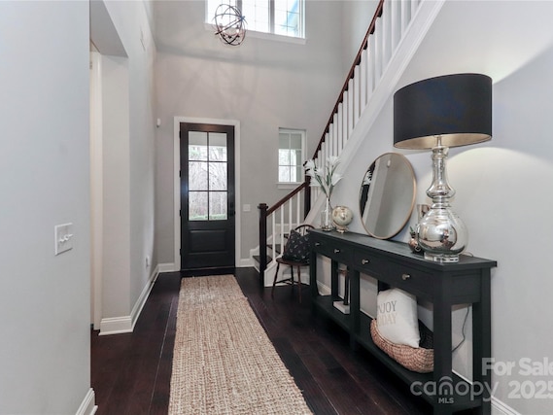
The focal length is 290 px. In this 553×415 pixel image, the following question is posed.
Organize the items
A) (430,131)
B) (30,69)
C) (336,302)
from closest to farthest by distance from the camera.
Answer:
(30,69) → (430,131) → (336,302)

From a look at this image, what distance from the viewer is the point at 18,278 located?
102 centimetres

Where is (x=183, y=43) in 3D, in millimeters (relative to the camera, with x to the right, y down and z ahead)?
(-1540, -2705, 4789)

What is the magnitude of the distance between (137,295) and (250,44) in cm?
443

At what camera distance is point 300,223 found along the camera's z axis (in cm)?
426

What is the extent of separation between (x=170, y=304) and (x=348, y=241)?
2.21 meters

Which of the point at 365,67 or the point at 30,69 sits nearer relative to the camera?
the point at 30,69

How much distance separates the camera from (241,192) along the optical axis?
16.7 ft

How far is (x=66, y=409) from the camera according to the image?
139cm

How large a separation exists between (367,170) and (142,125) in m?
2.62

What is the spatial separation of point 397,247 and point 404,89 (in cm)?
104

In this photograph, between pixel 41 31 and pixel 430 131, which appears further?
pixel 430 131

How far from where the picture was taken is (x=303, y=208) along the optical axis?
443 centimetres

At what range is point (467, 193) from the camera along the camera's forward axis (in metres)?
1.79

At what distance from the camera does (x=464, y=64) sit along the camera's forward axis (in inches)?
72.6

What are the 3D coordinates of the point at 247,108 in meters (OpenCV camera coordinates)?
(-0.51, -1.74, 5.12)

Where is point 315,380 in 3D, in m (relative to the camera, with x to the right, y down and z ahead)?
(0.26, 1.17, 1.97)

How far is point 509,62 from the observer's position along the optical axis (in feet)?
5.14

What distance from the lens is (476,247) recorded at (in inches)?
68.9

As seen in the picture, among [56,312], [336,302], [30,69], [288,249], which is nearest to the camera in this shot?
[30,69]

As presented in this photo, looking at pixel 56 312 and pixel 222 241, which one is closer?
pixel 56 312

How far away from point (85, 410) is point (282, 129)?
4.74 meters

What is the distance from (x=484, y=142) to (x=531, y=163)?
0.96 feet
